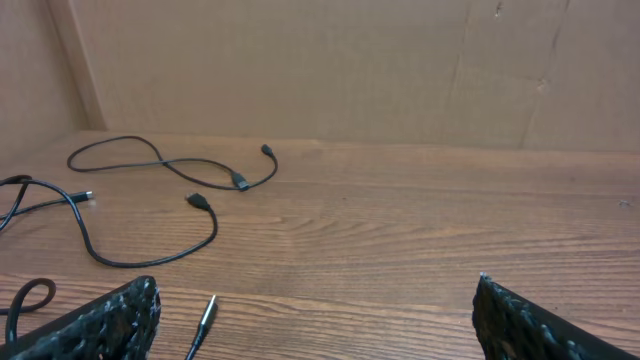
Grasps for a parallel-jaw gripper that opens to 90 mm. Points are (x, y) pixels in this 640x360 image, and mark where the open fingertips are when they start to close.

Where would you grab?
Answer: [[190, 312], [229, 320]]

